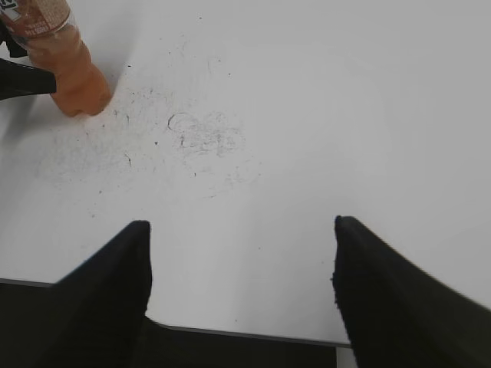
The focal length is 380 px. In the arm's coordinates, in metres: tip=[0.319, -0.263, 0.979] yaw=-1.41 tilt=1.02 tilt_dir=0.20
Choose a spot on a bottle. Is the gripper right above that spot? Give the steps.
Bottle: at (43, 27)
Where the gripper would land: (259, 351)
Offset right in the image ~ -0.179 m
Offset up in the image ~ 0.252 m
Image right, in the arm's axes = (cos(yaw), sin(yaw)) = (cos(-1.41), sin(-1.41)) = (0.160, -0.987)
Image up, in the arm's axes = (-sin(yaw), cos(yaw)) = (0.987, 0.160)
Move = offset right * image right + offset up * image up = -0.179 * (0.160, -0.987) + 0.252 * (0.987, 0.160) = (0.220, 0.217) m
New position = tip + move = (0.319, -0.263) + (0.220, 0.217) = (0.539, -0.046) m
Distance to move = sqrt(0.220**2 + 0.217**2) = 0.309 m
Lined up (within 0.02 m)? 0.309 >= 0.02, so no
